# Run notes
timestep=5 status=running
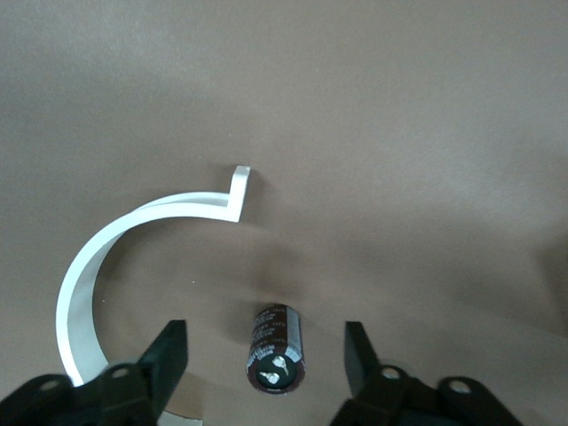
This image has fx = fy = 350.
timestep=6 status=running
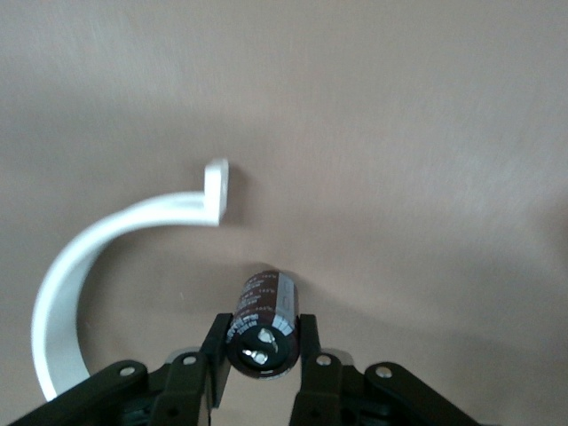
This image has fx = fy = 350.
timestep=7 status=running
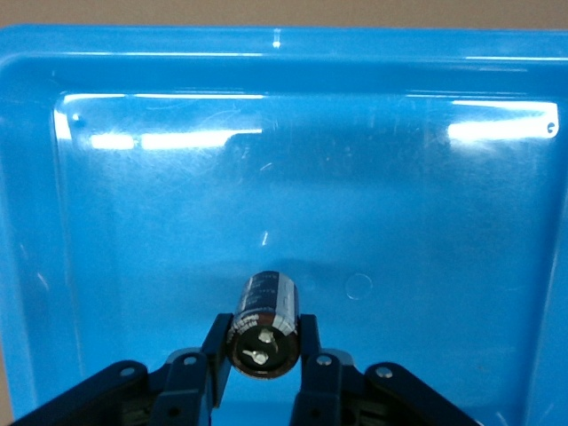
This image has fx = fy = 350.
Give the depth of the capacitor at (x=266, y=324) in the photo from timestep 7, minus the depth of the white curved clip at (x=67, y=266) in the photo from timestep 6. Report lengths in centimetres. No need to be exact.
-3 centimetres
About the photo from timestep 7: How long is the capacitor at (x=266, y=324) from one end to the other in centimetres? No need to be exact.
~5 centimetres
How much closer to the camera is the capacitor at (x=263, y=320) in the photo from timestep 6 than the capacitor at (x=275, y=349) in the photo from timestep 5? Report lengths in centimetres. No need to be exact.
4 centimetres
